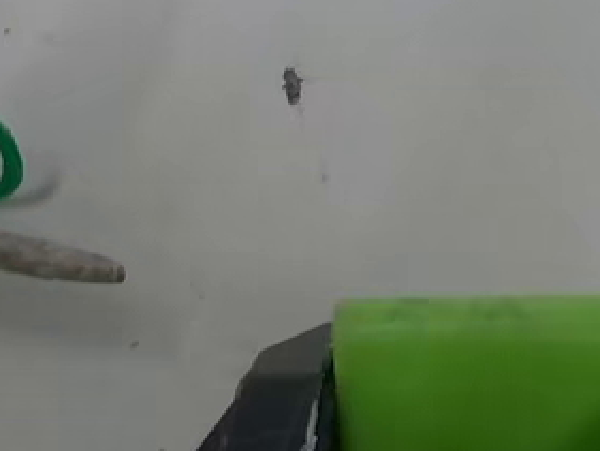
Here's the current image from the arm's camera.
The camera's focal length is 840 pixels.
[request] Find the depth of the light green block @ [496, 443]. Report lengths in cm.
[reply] 7.5
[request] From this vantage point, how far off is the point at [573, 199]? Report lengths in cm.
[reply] 11.6
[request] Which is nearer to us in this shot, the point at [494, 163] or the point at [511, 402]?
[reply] point at [511, 402]
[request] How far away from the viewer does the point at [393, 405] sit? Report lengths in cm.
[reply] 7.7
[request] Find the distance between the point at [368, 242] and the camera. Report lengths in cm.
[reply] 11.7
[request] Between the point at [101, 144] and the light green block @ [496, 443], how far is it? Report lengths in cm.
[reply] 8.5
